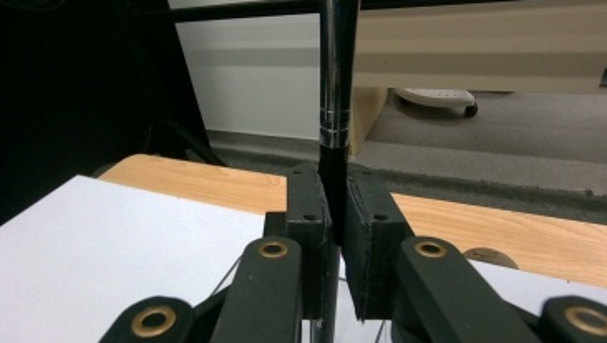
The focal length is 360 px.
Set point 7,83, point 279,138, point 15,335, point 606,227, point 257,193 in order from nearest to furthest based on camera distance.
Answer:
point 15,335 → point 606,227 → point 257,193 → point 7,83 → point 279,138

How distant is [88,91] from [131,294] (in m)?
1.163

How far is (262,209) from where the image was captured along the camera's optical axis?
43.3 centimetres

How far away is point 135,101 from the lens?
4.621 feet

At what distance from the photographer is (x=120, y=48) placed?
1322mm

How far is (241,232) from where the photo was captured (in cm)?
37.8

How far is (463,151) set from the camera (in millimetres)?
1504

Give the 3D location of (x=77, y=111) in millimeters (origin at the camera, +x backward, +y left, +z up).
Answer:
(-1225, 782, 206)

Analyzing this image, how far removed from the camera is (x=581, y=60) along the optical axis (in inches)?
42.10

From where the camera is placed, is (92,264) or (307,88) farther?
(307,88)

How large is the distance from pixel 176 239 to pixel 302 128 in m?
1.228

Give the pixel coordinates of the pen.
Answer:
[334, 96]

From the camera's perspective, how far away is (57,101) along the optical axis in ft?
3.802

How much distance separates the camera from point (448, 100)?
1676 mm

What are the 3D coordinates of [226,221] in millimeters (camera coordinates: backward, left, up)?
(-397, 85, -55)

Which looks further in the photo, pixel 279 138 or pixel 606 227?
pixel 279 138

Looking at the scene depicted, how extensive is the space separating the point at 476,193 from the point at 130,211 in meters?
1.191

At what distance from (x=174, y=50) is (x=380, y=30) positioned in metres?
0.811
